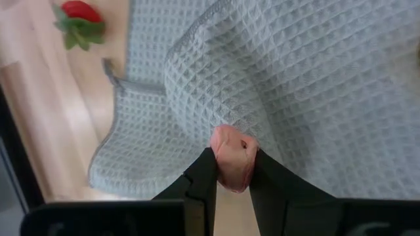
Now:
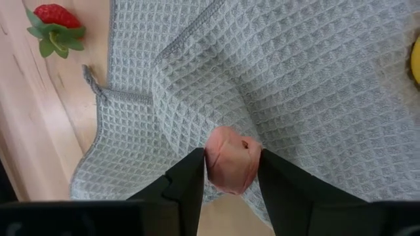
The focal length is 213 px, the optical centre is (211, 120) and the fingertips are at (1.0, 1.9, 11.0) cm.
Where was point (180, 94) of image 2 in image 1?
[188, 87]
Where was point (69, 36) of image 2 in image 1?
[91, 30]
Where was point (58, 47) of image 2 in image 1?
[80, 40]
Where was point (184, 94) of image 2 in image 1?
[192, 86]
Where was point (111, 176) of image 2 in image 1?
[124, 162]
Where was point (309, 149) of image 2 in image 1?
[318, 138]
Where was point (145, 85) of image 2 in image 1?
[160, 77]
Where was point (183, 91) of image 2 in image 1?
[191, 83]
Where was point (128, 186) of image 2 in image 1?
[139, 172]
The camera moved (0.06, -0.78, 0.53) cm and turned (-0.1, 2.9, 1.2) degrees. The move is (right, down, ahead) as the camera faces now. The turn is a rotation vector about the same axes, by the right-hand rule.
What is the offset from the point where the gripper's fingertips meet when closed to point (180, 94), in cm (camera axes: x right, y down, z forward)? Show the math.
Same point in image 1: (188, 87)
Lens distortion: small
Without the rotation = (188, 87) rotated by (0.1, -2.9, -1.2) degrees = (176, 87)
Parallax in y = 87 - 94 = -7 px, too small to triangulate
Depth ≈ 14.6 cm
Right of the camera = (x - centre x) × depth / focal length = (180 - 211) × 14.6 / 213 = -2.1 cm
Down from the camera = (y - centre y) × depth / focal length = (94 - 120) × 14.6 / 213 = -1.8 cm
Offset = (right, down, depth) - fingertips = (-2.1, -1.8, 14.6) - (1.0, 1.9, 11.0) = (-3.1, -3.7, 3.6) cm
Between the fingers? no
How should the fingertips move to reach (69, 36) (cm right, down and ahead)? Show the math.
Same point in image 1: (91, 30)
Lens distortion: small
Without the rotation = (91, 30) rotated by (0.1, -2.9, -1.2) degrees = (74, 29)
Parallax in y = 29 - 36 = -7 px, too small to triangulate
Depth ≈ 17.3 cm
Right of the camera ≈ -11.7 cm
Down from the camera ≈ -6.9 cm
Offset = (right, down, depth) - fingertips = (-11.7, -6.9, 17.3) - (1.0, 1.9, 11.0) = (-12.7, -8.8, 6.3) cm
Between the fingers? no
